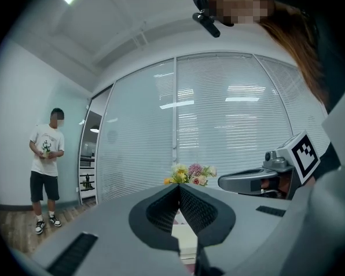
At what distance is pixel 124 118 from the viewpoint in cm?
92.7

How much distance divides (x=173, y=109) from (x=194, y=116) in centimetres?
19.6

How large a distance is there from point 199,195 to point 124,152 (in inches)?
35.82

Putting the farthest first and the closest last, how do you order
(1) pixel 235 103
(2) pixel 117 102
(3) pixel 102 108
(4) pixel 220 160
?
(3) pixel 102 108 → (2) pixel 117 102 → (1) pixel 235 103 → (4) pixel 220 160

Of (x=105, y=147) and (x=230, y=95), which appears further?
(x=105, y=147)

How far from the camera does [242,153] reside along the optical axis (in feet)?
1.652

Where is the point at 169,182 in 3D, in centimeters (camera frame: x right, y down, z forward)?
(-1.7, 21.3, 38.9)

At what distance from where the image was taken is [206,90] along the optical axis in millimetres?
701

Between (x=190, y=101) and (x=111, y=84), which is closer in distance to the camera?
(x=190, y=101)

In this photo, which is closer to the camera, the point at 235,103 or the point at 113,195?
the point at 235,103

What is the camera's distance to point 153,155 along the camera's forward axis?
0.707m

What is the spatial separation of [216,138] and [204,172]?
33.1 centimetres

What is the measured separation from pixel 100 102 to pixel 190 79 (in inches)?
73.98

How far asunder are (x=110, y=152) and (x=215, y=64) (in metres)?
1.546

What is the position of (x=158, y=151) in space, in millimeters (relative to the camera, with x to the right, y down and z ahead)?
(-111, 108, 702)

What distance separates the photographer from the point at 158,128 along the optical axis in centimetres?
75.2

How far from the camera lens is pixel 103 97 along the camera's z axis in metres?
1.436

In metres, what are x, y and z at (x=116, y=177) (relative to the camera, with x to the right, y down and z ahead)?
(-0.586, 0.409, 0.778)

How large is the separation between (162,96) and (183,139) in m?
0.490

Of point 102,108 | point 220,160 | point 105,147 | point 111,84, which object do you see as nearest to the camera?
point 220,160

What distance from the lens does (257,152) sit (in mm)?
465

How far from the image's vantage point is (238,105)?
0.585m

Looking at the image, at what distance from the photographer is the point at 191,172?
0.379 meters
